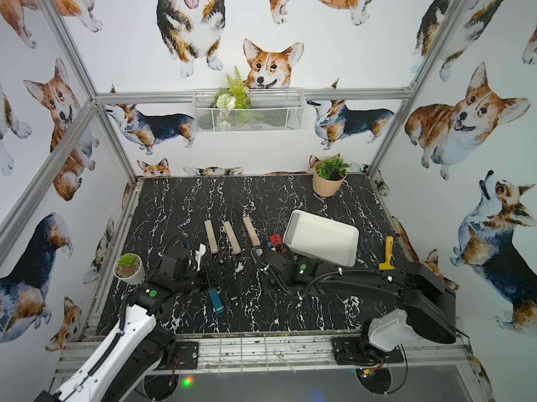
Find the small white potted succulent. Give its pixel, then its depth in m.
(129, 268), 0.848 m
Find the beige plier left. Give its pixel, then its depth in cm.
(212, 239), 98.6 cm
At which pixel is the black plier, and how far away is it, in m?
(228, 273), 0.724 m
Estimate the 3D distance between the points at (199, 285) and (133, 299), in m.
0.18
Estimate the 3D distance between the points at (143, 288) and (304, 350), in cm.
53.0
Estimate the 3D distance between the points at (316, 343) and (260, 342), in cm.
17.5
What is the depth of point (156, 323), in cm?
55.3
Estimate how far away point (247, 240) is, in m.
1.01
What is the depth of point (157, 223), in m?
1.07
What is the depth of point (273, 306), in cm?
84.9
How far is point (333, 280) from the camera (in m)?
0.54
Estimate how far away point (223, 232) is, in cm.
103.8
